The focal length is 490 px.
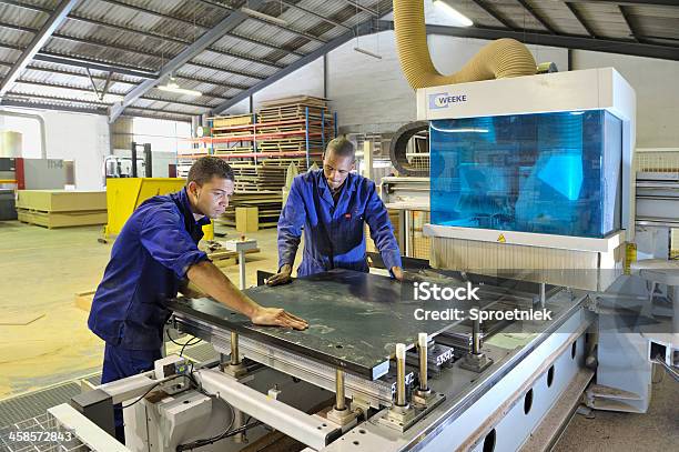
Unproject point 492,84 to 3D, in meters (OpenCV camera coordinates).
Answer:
(0.61, -0.57, 1.96)

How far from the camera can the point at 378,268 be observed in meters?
3.58

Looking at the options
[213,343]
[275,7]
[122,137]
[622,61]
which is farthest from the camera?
[122,137]

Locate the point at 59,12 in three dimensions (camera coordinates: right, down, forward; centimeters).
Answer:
(-566, -430, 987)

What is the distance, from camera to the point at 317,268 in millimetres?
2834

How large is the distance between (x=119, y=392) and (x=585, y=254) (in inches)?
65.5

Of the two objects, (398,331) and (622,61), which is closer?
(398,331)

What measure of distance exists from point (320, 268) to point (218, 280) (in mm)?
1316

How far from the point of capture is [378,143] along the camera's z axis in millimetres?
13156

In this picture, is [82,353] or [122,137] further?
[122,137]

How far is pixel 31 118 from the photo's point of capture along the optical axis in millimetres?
14266

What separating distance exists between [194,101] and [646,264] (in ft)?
52.3

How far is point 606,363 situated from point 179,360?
6.90 ft

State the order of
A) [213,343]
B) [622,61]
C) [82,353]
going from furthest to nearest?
1. [622,61]
2. [82,353]
3. [213,343]

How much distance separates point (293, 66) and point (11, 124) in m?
8.39

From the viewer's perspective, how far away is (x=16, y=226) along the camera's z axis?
12031 millimetres

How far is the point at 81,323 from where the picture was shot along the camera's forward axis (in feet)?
14.6

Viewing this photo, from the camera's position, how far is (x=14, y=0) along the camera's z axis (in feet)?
31.2

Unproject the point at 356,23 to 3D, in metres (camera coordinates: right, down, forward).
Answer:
(0.49, -5.73, 13.87)

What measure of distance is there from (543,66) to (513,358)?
1.68 meters

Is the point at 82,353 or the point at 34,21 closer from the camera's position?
the point at 82,353

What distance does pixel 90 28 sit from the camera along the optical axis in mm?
11305

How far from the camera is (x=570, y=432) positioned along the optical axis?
2410mm
